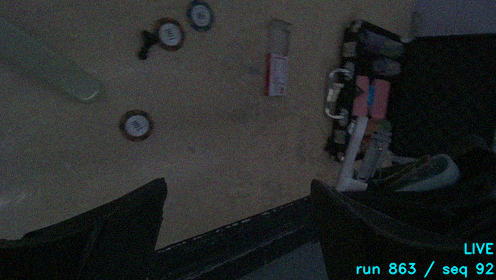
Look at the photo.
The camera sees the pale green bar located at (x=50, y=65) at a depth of 8.5 inches.
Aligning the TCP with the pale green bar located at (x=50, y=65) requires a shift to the left.
